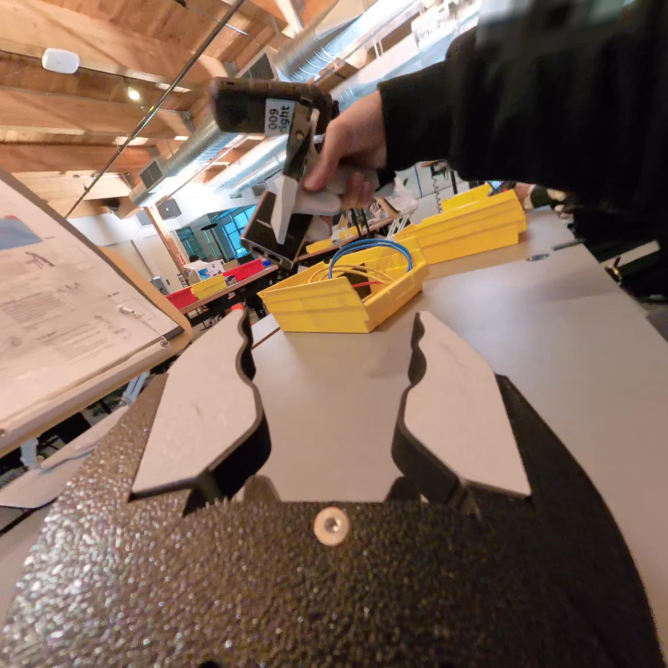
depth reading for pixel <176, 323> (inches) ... 19
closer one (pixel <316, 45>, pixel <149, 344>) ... pixel <149, 344>
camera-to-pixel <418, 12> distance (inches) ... 162
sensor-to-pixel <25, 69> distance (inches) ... 115
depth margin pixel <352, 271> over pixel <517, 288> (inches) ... 7
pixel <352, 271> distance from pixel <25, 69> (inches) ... 189
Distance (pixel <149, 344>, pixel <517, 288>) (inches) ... 22
